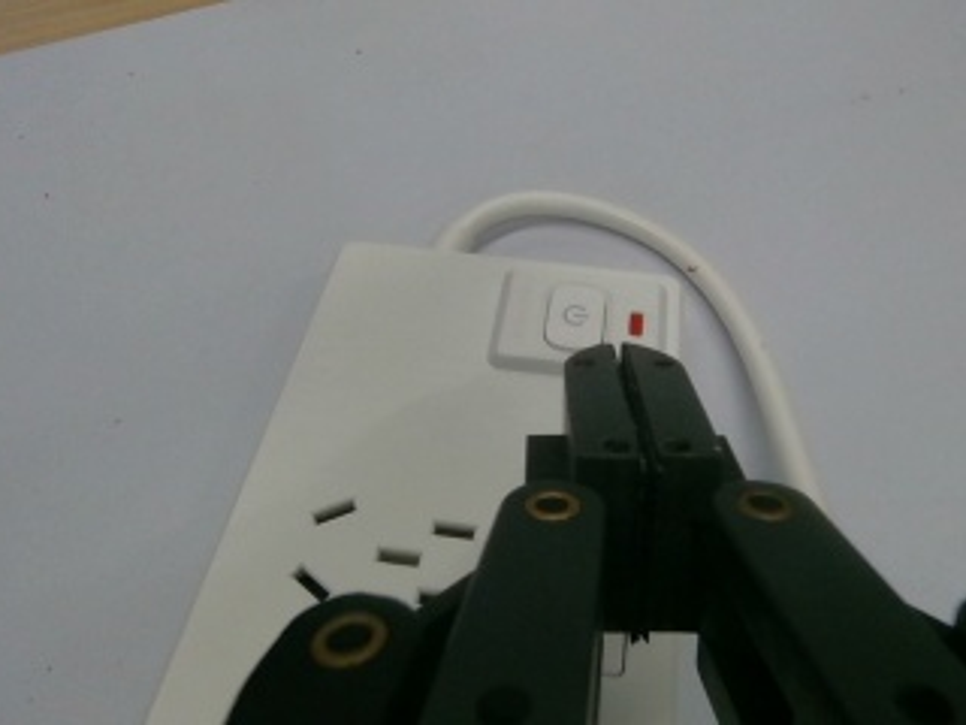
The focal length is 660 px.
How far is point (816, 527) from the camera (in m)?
0.07
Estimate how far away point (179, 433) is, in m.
0.16
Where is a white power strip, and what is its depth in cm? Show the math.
Position in the image: (424, 391)
Endpoints: (172, 658), (545, 262)
Apparent span = √((545 − 172)² + (658 − 262)²) = 544 px
Real span ≈ 10.9 cm
Depth = focal length × real span / apparent span = 660 × 10.9 / 544 = 13.2 cm
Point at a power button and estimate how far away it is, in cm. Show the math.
Position in the image: (578, 303)
Endpoints: (547, 317), (605, 317)
Apparent span = 605 − 547 = 58 px
Real span ≈ 1.3 cm
Depth = focal length × real span / apparent span = 660 × 1.3 / 58 = 14.8 cm
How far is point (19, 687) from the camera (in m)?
0.13
